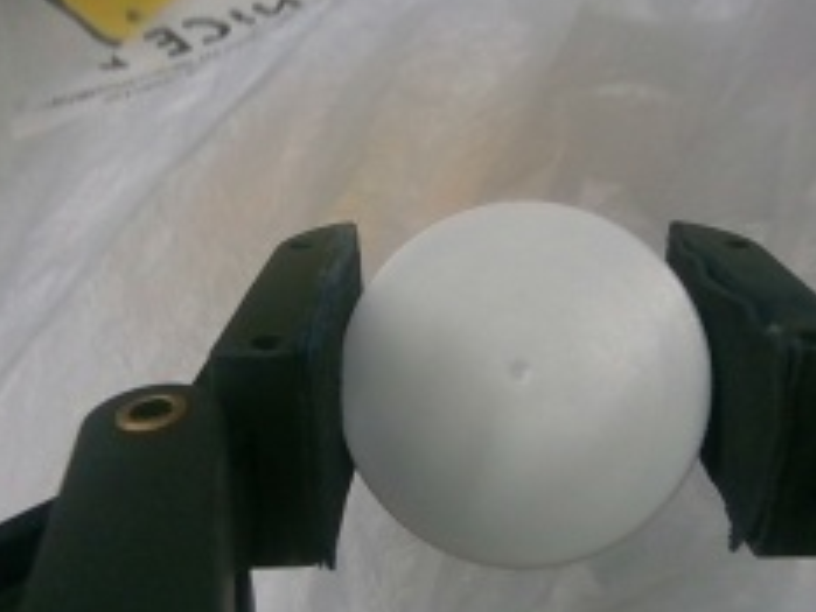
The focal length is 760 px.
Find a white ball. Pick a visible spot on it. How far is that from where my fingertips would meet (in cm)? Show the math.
Where the fingertips would meet: pixel (507, 304), depth ~ 10.8 cm
White ball: pixel (527, 358), depth ~ 8.3 cm
Ahead = object depth - fingertip depth = 8.3 - 10.8 = -2.5 cm
Right of the fingertips ~ 0.1 cm
Down from the fingertips ~ 0.7 cm
Total distance = sqrt(ahead**2 + right**2 + down**2) = sqrt((-2.5)**2 + 0.1**2 + 0.7**2) = 2.6 cm
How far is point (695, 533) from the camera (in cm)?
16.1
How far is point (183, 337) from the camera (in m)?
0.204
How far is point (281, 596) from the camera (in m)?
0.181
